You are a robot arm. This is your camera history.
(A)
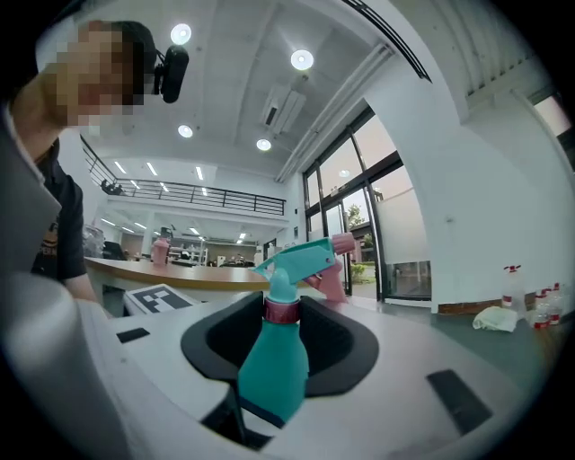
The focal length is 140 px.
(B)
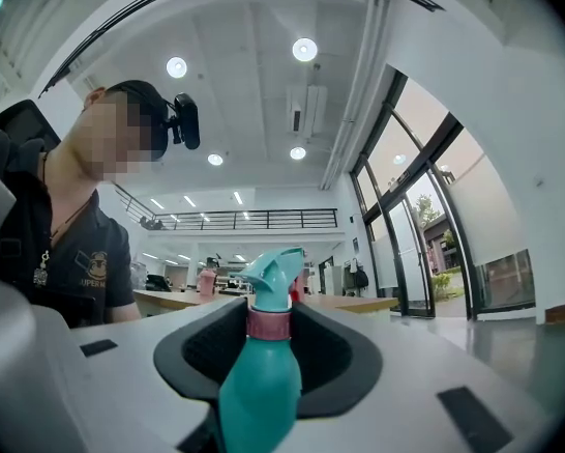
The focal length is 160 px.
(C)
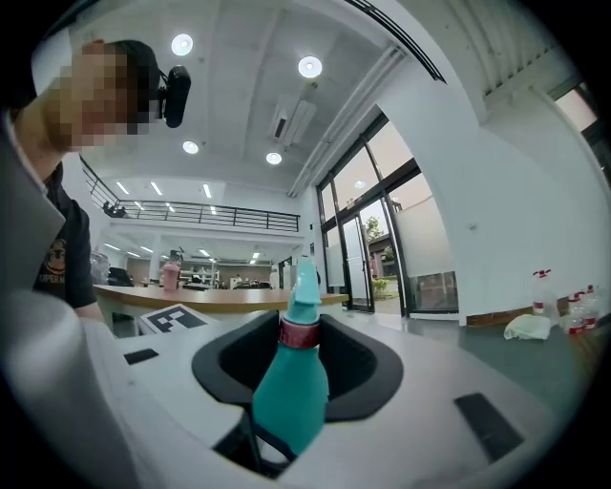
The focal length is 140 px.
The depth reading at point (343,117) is 281 cm.
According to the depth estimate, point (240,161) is 437 cm from the camera.
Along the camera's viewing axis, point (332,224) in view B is 508 cm out.
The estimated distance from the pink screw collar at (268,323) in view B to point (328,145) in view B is 533 cm.
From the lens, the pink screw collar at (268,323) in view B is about 9 cm away.
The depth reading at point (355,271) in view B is 360 cm.
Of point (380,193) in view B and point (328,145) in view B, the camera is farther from point (328,145) in view B.
